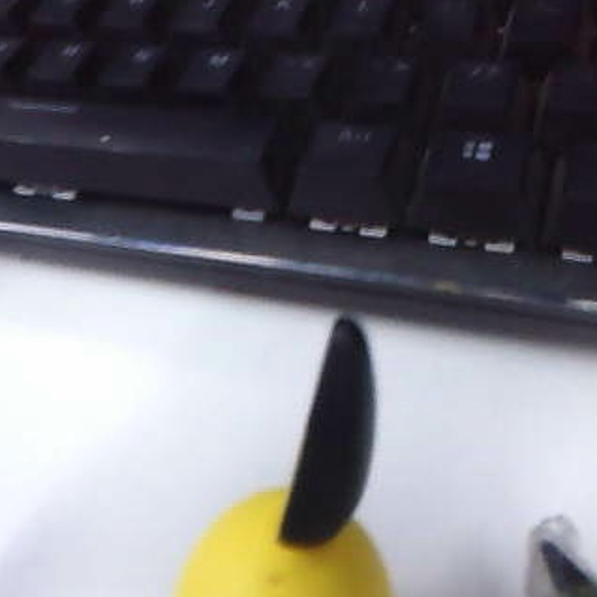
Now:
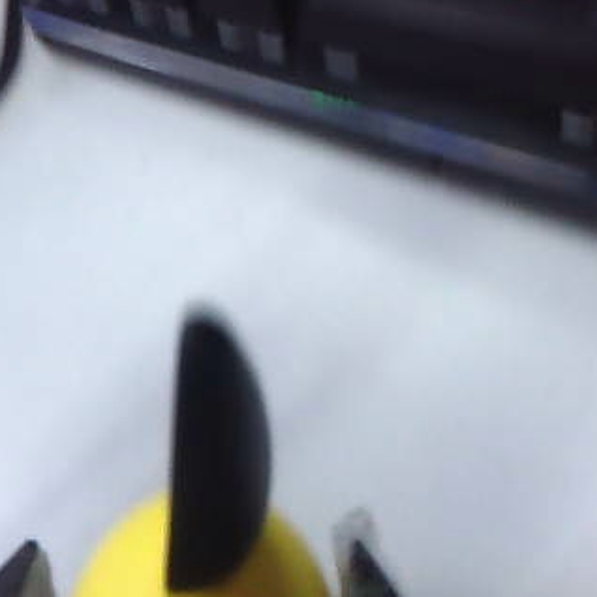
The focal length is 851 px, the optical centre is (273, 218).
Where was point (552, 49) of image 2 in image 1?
out of view
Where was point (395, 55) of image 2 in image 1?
out of view
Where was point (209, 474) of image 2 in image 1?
on the gripper
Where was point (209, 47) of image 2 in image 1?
out of view
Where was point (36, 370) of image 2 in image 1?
out of view
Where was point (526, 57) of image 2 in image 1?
out of view
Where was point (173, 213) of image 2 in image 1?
out of view
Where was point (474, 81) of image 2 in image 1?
out of view
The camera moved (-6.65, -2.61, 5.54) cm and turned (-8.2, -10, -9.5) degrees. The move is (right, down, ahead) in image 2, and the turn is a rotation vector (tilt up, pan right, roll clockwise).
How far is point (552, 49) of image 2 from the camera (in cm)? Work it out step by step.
Match in image 1: out of view, so can't triangulate
Estimated depth ≈ 13.1 cm
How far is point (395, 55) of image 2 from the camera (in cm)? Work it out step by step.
Match in image 1: out of view, so can't triangulate
Estimated depth ≈ 14.9 cm
